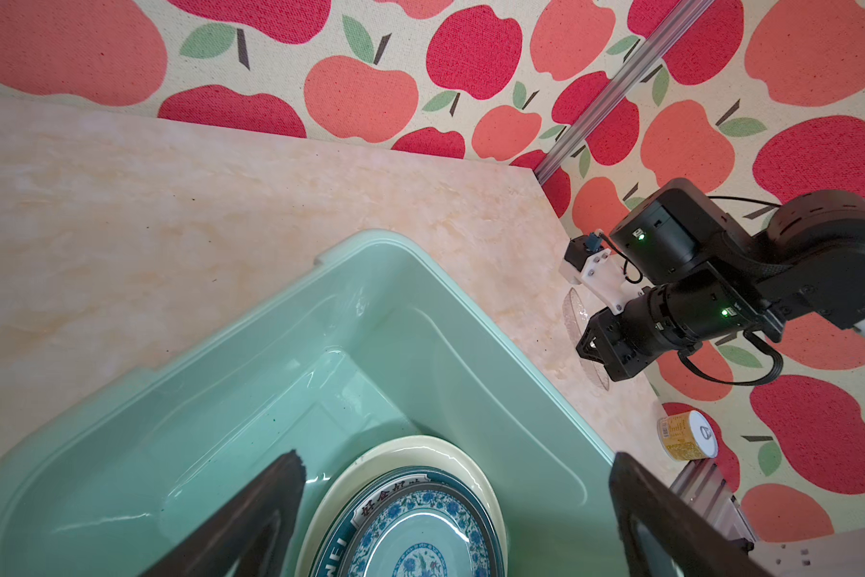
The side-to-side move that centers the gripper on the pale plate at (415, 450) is 43 millimeters left.
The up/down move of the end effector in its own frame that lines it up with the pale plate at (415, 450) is 217 millimeters down.
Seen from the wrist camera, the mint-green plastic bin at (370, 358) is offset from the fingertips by 97 millimeters left.
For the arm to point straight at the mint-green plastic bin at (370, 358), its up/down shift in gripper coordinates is 148 millimeters down.
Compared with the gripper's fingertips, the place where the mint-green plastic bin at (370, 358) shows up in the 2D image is higher.
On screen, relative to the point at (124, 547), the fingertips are higher.
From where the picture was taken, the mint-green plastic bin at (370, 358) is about 367 millimeters away.
